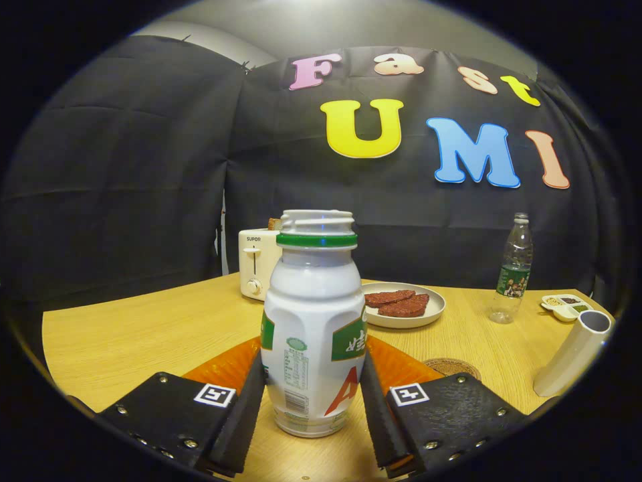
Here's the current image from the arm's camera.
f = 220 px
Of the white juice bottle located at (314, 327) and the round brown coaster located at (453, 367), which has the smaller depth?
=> white juice bottle
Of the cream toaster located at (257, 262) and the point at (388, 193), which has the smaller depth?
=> cream toaster located at (257, 262)
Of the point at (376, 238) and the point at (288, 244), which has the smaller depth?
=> point at (288, 244)
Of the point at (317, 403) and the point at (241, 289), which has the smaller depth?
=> point at (317, 403)
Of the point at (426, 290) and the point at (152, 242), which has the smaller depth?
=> point at (426, 290)
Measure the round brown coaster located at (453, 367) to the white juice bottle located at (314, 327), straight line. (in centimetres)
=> 23.3
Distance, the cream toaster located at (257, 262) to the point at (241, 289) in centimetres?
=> 8.8
